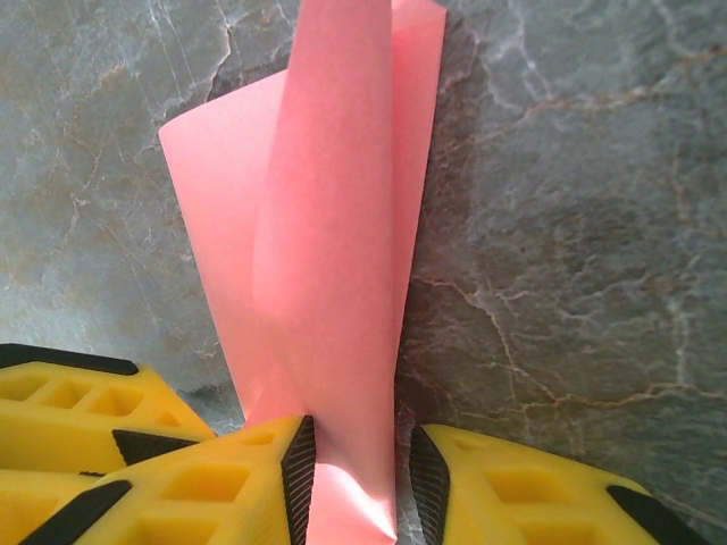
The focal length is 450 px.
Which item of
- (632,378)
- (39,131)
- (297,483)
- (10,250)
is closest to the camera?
(632,378)

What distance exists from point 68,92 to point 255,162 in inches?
3.35

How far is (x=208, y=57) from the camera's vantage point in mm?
92

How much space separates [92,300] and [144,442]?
0.106 metres

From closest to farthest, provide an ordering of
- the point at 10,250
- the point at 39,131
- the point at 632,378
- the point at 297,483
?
the point at 632,378 < the point at 297,483 < the point at 39,131 < the point at 10,250

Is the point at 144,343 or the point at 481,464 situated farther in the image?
the point at 144,343

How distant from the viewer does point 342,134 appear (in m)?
0.075

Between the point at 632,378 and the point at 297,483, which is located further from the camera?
the point at 297,483

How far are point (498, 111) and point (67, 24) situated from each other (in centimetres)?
12.6

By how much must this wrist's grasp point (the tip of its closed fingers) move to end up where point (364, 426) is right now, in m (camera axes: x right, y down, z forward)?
(-0.001, -0.002, 0.000)

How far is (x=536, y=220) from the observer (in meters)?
0.063

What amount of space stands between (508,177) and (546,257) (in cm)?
1.3

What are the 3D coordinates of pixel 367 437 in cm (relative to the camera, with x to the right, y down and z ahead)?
(0.0, 3.6, 9.4)

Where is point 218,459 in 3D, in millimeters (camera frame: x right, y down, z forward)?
(-24, 31, 71)

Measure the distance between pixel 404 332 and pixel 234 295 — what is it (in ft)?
0.162

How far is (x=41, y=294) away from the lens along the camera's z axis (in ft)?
0.714

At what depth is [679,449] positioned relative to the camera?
61mm

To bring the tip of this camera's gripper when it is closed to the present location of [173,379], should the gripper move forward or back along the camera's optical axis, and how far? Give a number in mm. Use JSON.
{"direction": "forward", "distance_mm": 63}

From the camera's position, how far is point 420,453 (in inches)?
3.38

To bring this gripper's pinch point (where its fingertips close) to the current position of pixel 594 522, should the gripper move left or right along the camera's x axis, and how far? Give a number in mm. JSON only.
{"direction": "right", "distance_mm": 29}

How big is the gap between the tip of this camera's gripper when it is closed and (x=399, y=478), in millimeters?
16

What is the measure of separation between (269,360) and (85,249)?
0.337ft

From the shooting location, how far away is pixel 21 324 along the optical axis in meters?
0.263

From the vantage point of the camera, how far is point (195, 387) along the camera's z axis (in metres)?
0.147

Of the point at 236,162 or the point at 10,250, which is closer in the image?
the point at 236,162

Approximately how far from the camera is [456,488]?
66 millimetres

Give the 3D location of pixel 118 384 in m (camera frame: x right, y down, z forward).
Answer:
(-0.063, 0.029, 0.110)
